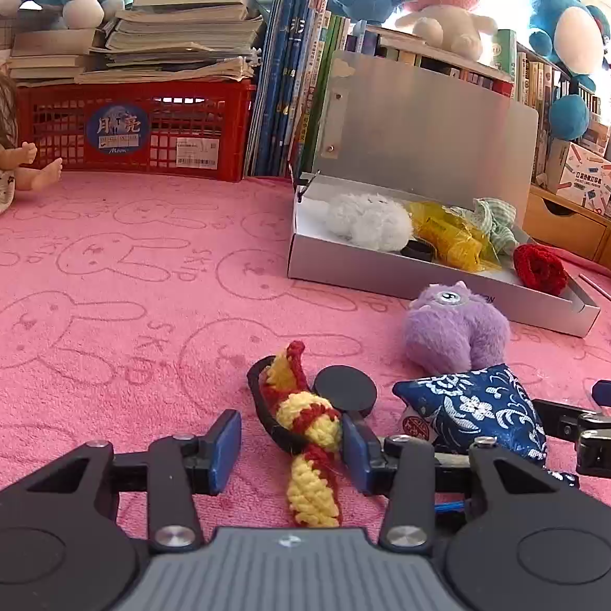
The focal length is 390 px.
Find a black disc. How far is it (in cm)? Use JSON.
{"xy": [345, 387], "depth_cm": 19.5}
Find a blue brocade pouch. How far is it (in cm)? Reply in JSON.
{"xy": [476, 411], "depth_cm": 15.7}
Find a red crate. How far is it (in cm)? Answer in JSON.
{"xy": [136, 131], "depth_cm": 46.9}
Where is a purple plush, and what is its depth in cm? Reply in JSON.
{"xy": [455, 327], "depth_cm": 21.8}
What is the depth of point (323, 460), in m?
0.14
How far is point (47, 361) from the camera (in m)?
0.18
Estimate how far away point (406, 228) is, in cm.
34.8
